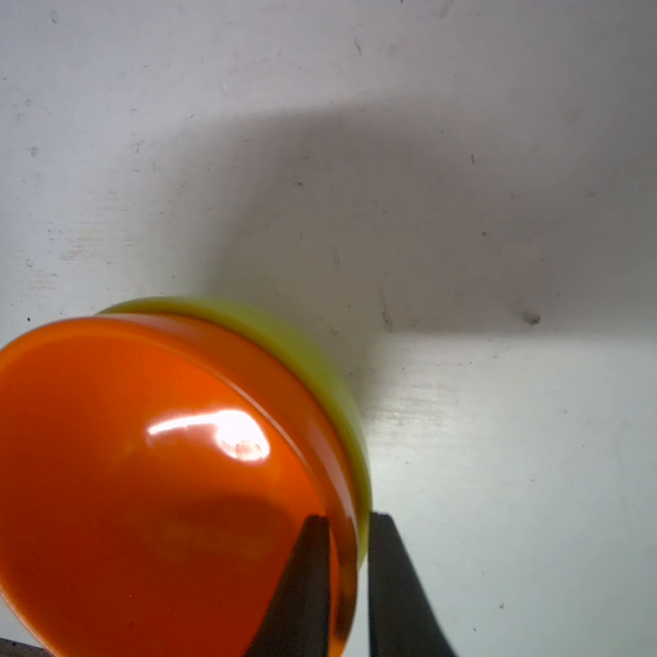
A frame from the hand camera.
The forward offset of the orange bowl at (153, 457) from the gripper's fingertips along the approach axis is 3.1 centimetres.
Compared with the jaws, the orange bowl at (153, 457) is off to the left.
